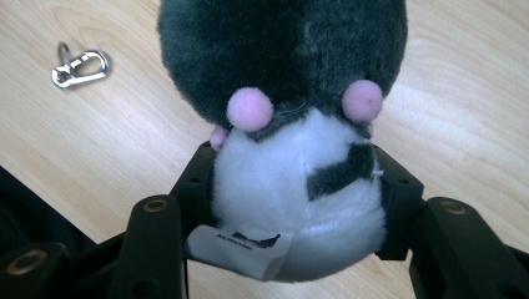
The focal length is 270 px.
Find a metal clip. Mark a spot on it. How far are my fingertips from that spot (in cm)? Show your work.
Where the fingertips would meet: at (285, 170), depth ≈ 11.2 cm
Metal clip: at (65, 77), depth ≈ 22.5 cm
Forward = object depth − fingertip depth = 22.5 − 11.2 = 11.3 cm
Right of the fingertips ≈ -17.4 cm
Down from the fingertips ≈ -6.9 cm
Total distance = √(forward² + right² + down²) = √(11.3² + (-17.4)² + (-6.9)²) = 21.9 cm
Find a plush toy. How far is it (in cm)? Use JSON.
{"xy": [283, 66], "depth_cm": 6.5}
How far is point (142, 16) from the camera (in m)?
0.22
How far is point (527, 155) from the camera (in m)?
0.20
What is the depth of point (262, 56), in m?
0.06
